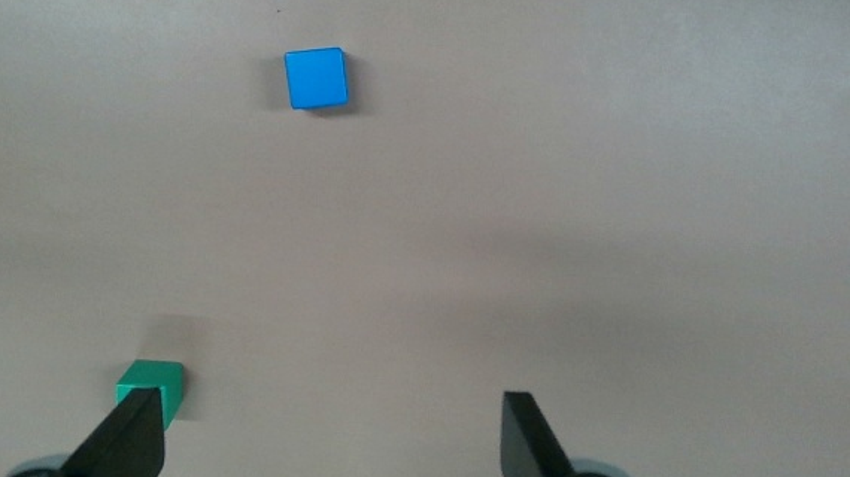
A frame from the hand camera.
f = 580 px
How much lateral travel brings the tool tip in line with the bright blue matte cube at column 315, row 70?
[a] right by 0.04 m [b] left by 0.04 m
b
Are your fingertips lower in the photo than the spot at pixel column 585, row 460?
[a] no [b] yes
a
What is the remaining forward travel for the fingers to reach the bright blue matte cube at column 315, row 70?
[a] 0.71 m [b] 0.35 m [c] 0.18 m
b
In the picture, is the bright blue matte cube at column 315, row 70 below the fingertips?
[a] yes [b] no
b
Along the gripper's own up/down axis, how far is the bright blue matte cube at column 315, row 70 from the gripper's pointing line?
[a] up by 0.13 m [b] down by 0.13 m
a
